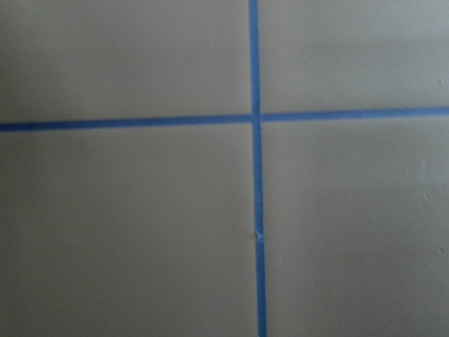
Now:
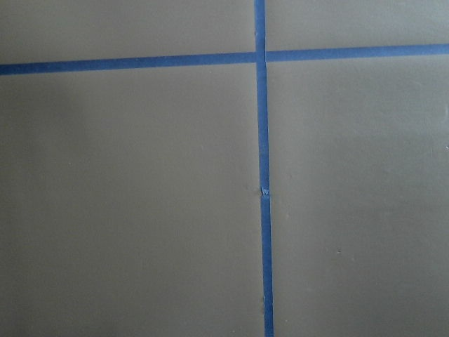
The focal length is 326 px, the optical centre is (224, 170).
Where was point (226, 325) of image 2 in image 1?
out of view
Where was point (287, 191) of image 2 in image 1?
[280, 236]
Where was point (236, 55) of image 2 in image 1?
[234, 116]
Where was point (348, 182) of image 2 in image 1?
[335, 229]
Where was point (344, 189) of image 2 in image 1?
[332, 235]
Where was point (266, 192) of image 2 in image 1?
[261, 236]
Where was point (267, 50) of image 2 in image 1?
[261, 112]
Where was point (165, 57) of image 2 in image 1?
[172, 118]
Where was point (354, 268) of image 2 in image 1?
[343, 310]
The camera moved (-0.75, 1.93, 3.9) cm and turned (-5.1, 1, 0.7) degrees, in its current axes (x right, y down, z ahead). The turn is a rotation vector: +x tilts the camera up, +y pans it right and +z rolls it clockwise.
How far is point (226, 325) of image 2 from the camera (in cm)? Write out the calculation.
In image 1: out of view, so can't triangulate
Estimated depth ≈ 35.9 cm
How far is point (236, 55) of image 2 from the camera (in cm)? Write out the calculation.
In image 1: (234, 116)
Lens distortion: small
With the camera's turn undone = (234, 116) rotated by (5.1, -1, -0.7) degrees = (228, 86)
Disparity in y = 86 - 55 = 31 px
Pixels from centre = 86 - 170 = -84 px
Depth = (focal length × move down - pixels from centre × move ahead) / disparity = (326 × 1.93 - (-84) × 3.9) / 31 = (629.18 - (-327.6)) / 31 = 956.78 / 31 = 30.9 cm
